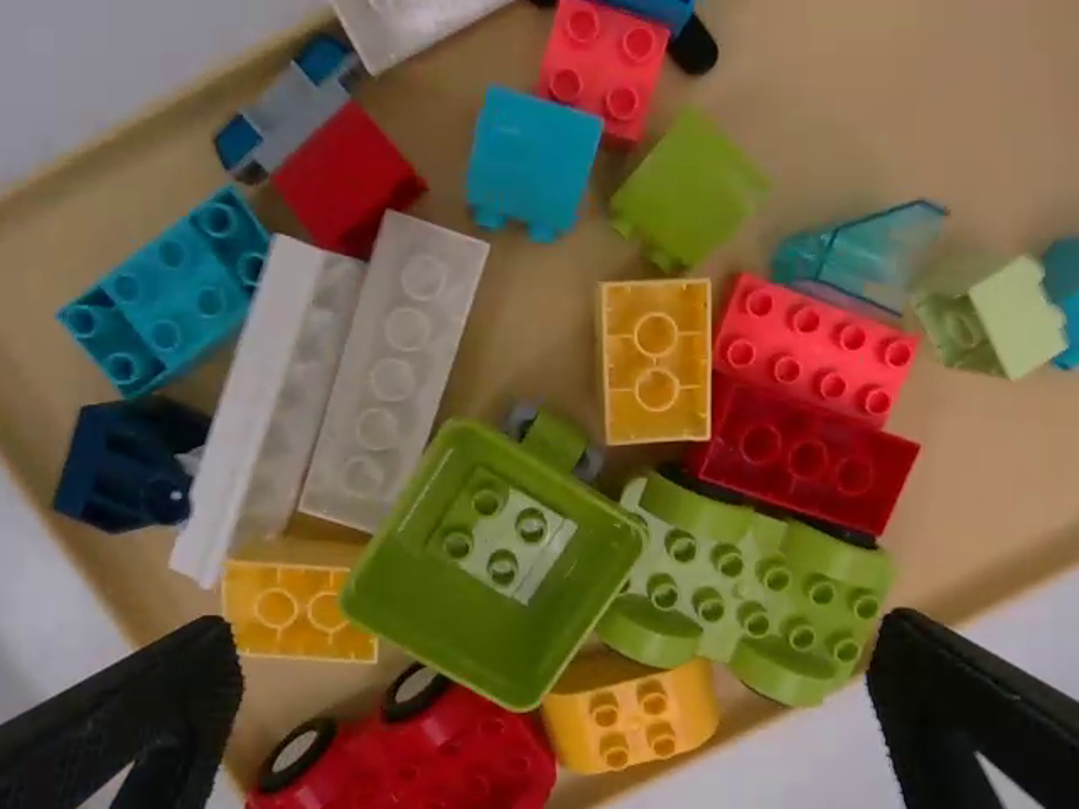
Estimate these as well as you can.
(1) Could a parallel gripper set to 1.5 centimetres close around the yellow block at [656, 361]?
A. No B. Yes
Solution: A
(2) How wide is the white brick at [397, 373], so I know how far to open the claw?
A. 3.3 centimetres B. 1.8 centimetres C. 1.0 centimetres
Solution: A
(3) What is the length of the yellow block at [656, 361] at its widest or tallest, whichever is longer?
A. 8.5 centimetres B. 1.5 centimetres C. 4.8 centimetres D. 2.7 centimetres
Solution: C
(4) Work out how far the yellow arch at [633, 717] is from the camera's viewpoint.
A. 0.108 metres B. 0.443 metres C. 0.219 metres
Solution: C
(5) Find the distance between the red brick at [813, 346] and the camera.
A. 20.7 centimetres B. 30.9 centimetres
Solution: A
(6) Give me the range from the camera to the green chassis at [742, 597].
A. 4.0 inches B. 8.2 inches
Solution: B
